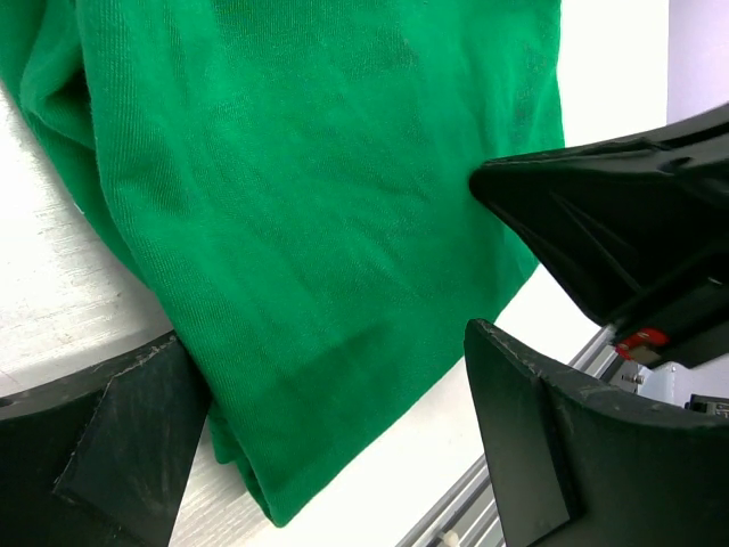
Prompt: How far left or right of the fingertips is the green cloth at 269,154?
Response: left 2 centimeters

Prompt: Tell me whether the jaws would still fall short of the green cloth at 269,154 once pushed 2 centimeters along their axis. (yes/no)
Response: yes

